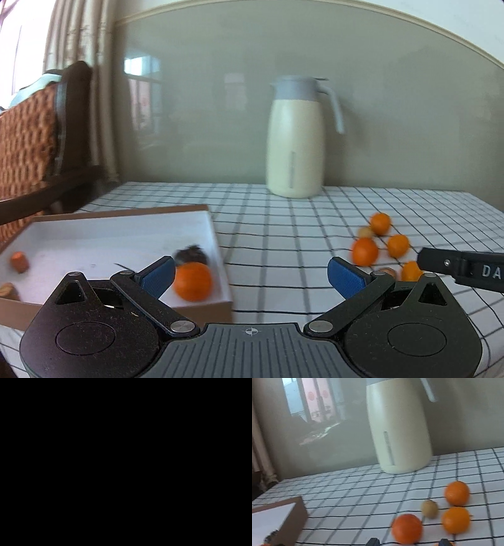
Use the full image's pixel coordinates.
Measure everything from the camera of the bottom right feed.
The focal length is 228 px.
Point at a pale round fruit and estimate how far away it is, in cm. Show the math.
Location: (429, 508)
Opposite edges: (429, 499), (429, 519)
Size in pixels = 519 - 499 = 20 px
True size: about 2.8 cm
Distance = focal length * true size / size in pixels = 228 * 2.8 / 20 = 31.9 cm
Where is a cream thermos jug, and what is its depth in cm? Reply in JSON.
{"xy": [398, 417], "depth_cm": 47.5}
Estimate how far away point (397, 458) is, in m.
0.507
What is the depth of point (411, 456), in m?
0.507
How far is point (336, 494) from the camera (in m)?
0.498
